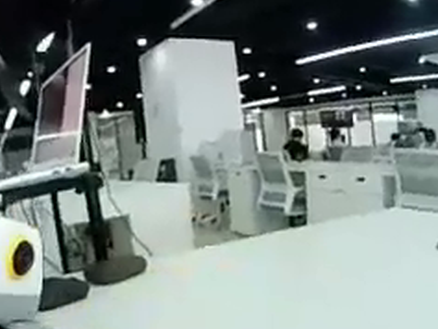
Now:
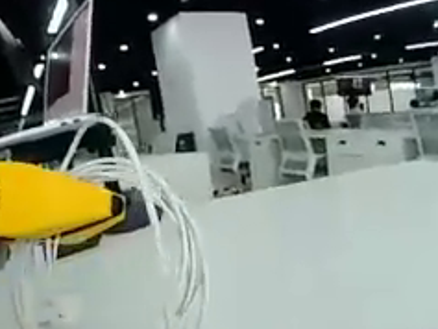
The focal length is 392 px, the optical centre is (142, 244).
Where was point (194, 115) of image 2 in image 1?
[177, 143]
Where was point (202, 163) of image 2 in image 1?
[182, 193]
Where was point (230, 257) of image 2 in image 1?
[208, 322]
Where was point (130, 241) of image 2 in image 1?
[115, 293]
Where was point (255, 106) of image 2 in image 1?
[238, 136]
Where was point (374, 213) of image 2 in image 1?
[344, 276]
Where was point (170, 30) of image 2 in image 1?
[159, 56]
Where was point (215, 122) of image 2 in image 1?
[197, 150]
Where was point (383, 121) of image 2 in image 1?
[363, 154]
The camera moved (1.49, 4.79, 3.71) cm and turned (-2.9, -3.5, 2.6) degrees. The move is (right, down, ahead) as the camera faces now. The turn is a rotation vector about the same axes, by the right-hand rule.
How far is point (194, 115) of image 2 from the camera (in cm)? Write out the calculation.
Same point in image 1: (177, 143)
Lens distortion: too large to triangulate
Estimated depth ≈ 477.6 cm
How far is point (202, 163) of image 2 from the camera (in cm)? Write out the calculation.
Same point in image 1: (182, 193)
Lens distortion: small
Without the rotation = (182, 193) rotated by (2.9, 3.5, -2.6) degrees = (204, 170)
Disparity in y = 170 - 163 = 7 px, too small to triangulate
Estimated depth ≈ 221.2 cm
